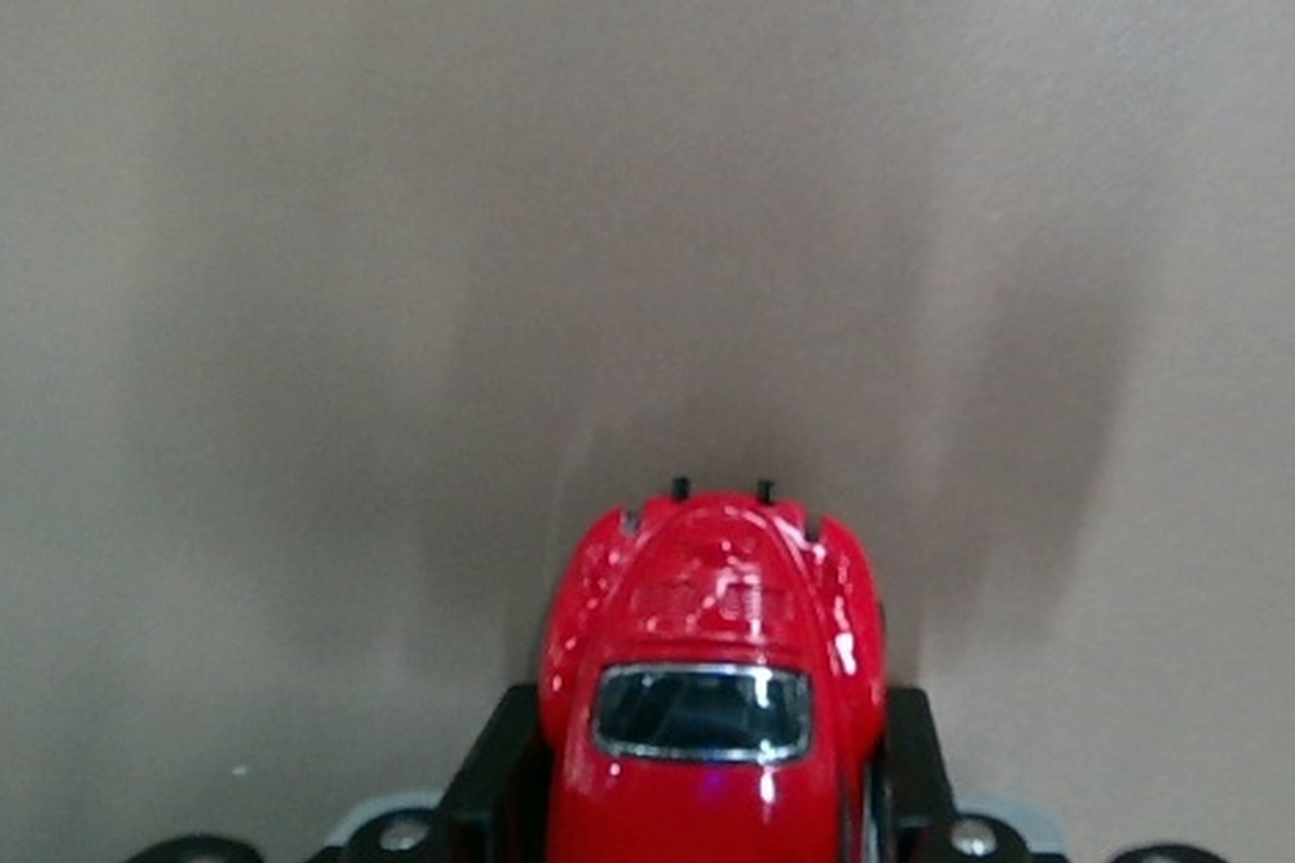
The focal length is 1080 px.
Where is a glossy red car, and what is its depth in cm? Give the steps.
Location: (715, 637)
Opposite edges: (554, 750), (873, 750)
Size in the image = 873 - 554 = 319 px
True size ~ 4.0 cm
Depth = focal length * true size / size in the image = 1080 * 4.0 / 319 = 13.5 cm
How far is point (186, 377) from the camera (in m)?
0.152
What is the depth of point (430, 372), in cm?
15.1
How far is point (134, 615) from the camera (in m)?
0.156
